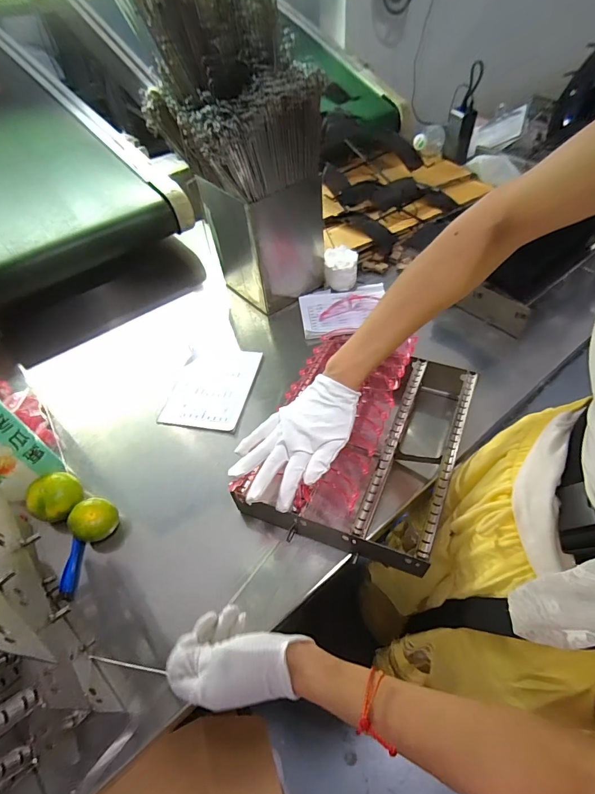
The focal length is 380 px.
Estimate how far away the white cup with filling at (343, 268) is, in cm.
77.9
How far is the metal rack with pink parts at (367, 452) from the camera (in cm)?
53.8
